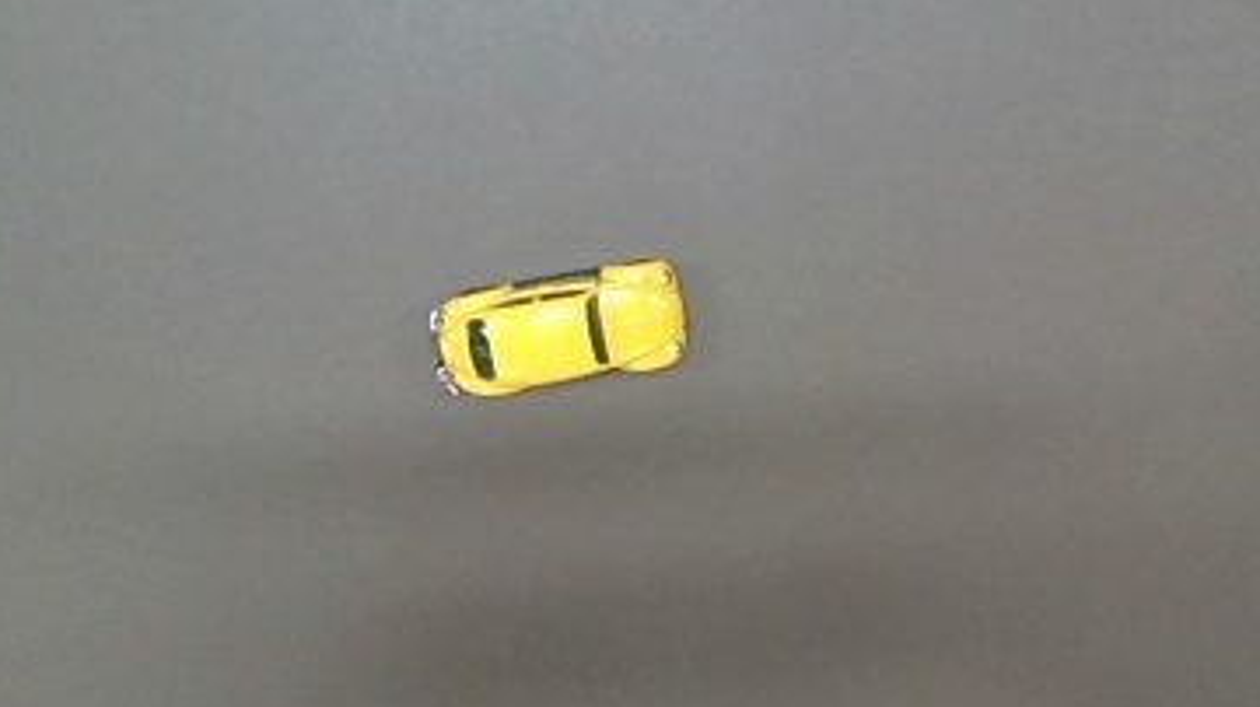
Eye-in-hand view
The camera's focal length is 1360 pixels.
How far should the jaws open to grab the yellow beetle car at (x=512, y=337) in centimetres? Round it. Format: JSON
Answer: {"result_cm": 4}
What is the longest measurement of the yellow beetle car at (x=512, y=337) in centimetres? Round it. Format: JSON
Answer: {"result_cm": 11}
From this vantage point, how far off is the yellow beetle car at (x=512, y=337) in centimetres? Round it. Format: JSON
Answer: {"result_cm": 57}
